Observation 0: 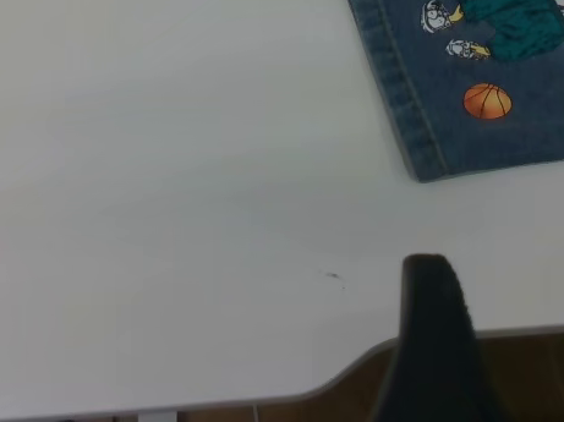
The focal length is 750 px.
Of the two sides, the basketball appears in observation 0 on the right.
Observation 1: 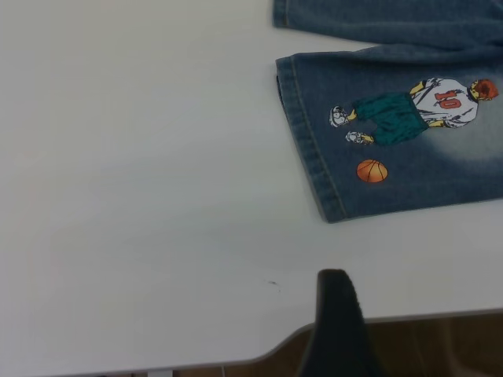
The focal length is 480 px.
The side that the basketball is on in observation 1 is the right.
